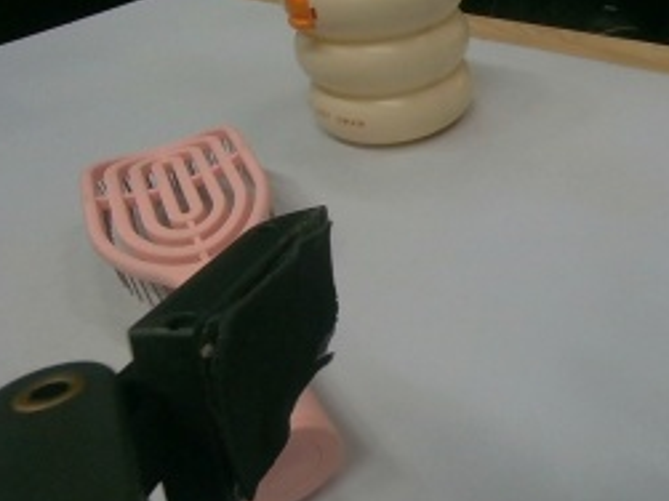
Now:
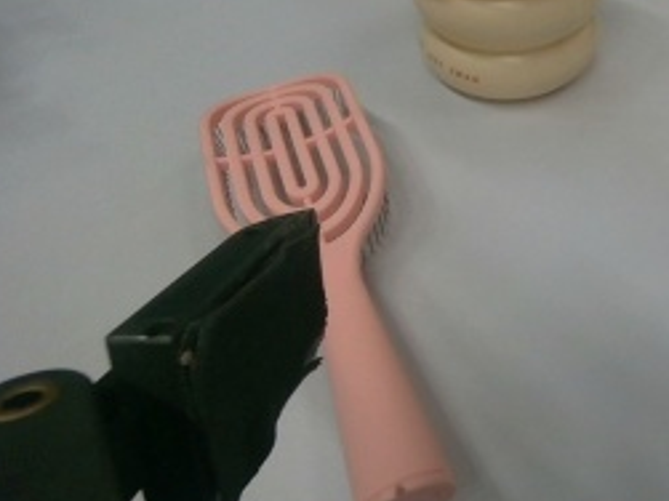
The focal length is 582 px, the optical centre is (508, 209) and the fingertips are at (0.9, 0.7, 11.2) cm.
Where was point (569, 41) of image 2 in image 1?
[443, 83]
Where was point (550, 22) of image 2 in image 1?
[422, 64]
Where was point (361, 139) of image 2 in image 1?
[247, 170]
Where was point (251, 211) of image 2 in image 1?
[135, 239]
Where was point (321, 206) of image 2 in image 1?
[204, 226]
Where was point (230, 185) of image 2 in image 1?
[111, 220]
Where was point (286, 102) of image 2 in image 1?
[174, 153]
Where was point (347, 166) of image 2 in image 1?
[232, 192]
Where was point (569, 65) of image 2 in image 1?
[447, 107]
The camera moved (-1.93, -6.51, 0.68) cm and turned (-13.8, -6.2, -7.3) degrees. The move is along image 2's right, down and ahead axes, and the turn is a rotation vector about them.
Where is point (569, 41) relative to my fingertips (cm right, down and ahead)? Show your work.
Same point in image 1: (443, 83)
Lens distortion: small
With the camera's turn undone = (443, 83) rotated by (13.8, 6.2, 7.3) degrees = (531, -78)
Shift in y = -78 - 41 = -119 px
Pixels from centre = -78 - 209 = -287 px
Depth = (focal length * move down - pixels from centre * move ahead) / shift = (582 * (-6.51) - (-287) * 0.68) / (-119) = (-3788.82 - (-195.16)) / (-119) = -3593.66 / (-119) = 30.2 cm
Right of the camera = (x - centre x) * depth / focal length = (569 - 508) * 30.2 / 582 = 3.2 cm
Down from the camera = (y - centre y) * depth / focal length = (41 - 209) * 30.2 / 582 = -8.7 cm
From the fingertips = (right, down, depth) - fingertips = (3.2, -8.7, 30.2) - (0.9, 0.7, 11.2) = (2.3, -9.4, 19.0) cm
Between the fingers? no
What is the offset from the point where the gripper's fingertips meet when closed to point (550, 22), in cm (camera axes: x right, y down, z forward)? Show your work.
Same point in image 1: (422, 64)
Lens distortion: small
With the camera's turn undone = (422, 64) rotated by (13.8, 6.2, 7.3) degrees = (511, -102)
Shift in y = -102 - 22 = -124 px
Pixels from centre = -102 - 209 = -311 px
Depth = (focal length * move down - pixels from centre * move ahead) / shift = (582 * (-6.51) - (-311) * 0.68) / (-124) = (-3788.82 - (-211.48)) / (-124) = -3577.34 / (-124) = 28.8 cm
Right of the camera = (x - centre x) * depth / focal length = (550 - 508) * 28.8 / 582 = 2.1 cm
Down from the camera = (y - centre y) * depth / focal length = (22 - 209) * 28.8 / 582 = -9.3 cm
From the fingertips = (right, down, depth) - fingertips = (2.1, -9.3, 28.8) - (0.9, 0.7, 11.2) = (1.2, -10.0, 17.6) cm
Between the fingers? no
